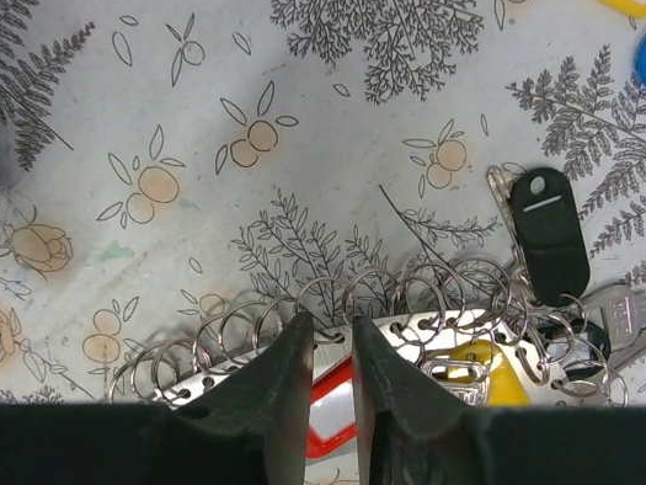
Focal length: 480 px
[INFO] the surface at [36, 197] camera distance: 15.4 cm
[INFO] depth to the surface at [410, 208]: 15.9 cm
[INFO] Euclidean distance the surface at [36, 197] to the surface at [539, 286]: 16.8 cm
